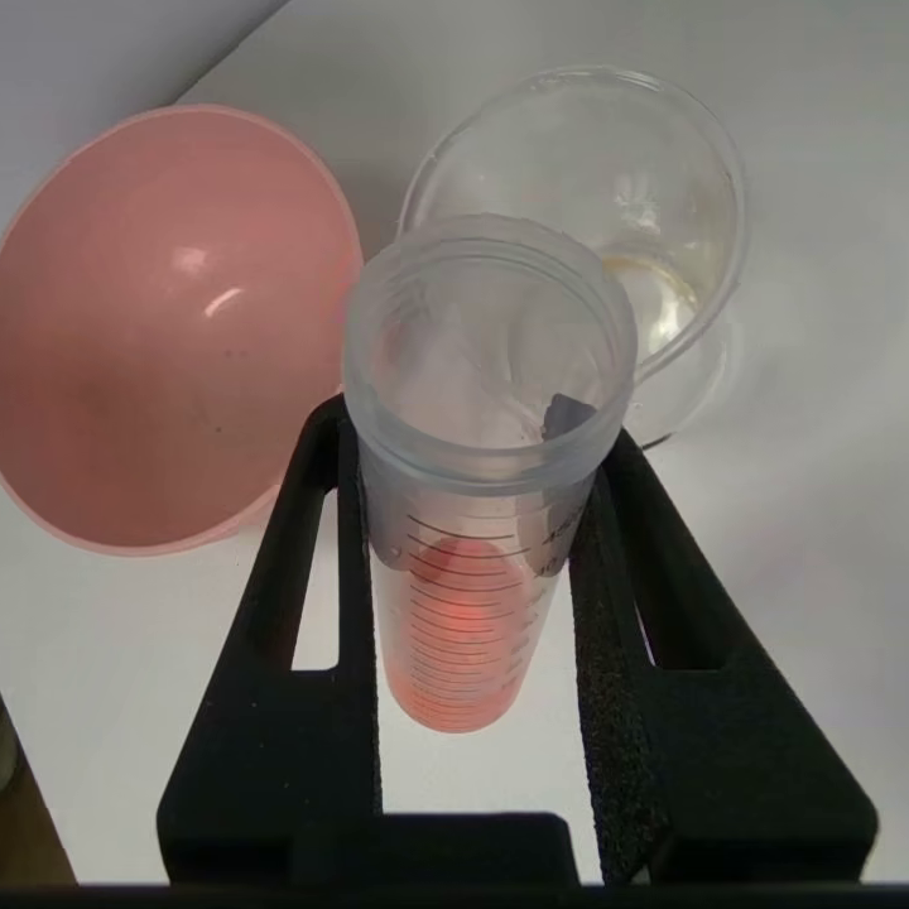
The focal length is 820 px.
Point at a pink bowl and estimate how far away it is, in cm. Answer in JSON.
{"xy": [178, 256], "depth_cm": 32.3}
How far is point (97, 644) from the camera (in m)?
0.341
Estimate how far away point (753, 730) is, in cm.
7.1
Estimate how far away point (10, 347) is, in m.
0.294
